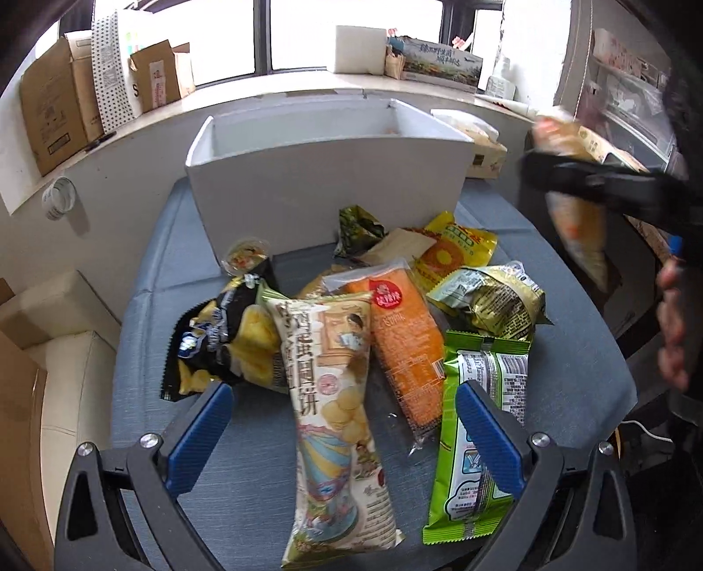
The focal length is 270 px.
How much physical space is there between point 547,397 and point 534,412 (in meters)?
0.023

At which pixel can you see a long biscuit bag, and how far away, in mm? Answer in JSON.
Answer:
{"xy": [333, 422], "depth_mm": 123}

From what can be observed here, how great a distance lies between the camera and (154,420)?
0.164m

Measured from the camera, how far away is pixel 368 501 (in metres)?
0.107

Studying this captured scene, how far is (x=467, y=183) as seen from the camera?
409mm

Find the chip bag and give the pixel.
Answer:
(580, 237)

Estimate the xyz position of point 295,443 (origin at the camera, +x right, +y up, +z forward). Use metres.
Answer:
(-0.036, -0.097, 0.169)

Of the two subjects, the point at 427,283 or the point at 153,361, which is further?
the point at 427,283

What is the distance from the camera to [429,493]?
0.486 feet

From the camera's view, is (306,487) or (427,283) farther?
(427,283)

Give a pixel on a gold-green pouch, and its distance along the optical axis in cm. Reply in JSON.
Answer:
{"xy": [491, 298], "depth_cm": 19.7}

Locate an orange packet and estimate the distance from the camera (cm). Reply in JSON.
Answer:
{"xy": [406, 346], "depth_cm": 19.1}

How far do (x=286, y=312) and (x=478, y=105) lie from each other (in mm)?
621

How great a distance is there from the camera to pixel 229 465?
0.503 feet

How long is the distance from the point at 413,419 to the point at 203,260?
262mm

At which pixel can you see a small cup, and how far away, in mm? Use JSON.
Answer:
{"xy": [246, 255], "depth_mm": 234}

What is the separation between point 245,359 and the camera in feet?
0.556

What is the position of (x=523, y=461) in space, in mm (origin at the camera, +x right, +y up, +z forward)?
(51, -45, 56)

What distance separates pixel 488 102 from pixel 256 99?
0.633 meters

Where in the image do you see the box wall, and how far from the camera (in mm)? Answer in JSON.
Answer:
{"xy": [324, 192], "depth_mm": 235}

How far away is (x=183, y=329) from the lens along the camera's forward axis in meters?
0.178

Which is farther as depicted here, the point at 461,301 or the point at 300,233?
the point at 300,233

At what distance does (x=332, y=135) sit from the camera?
36.4cm
